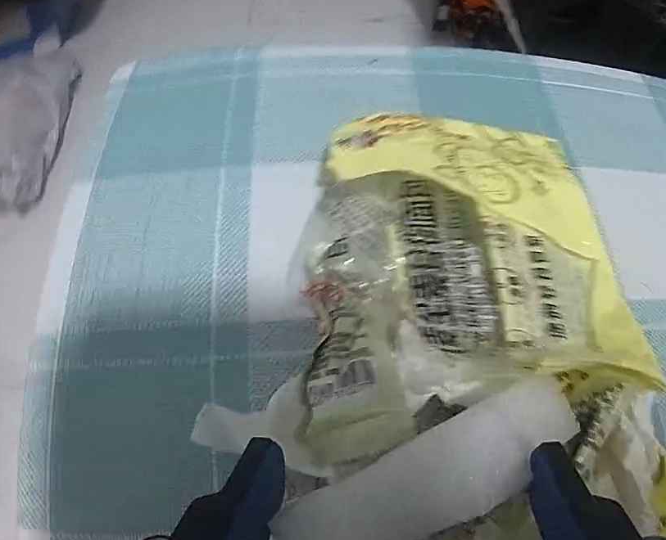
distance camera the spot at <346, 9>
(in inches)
40.6 in

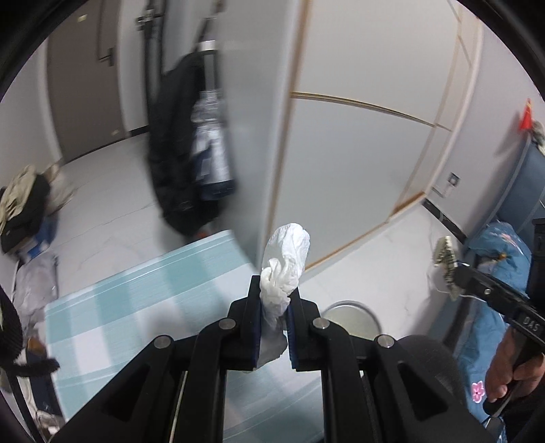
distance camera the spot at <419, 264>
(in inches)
37.1 in

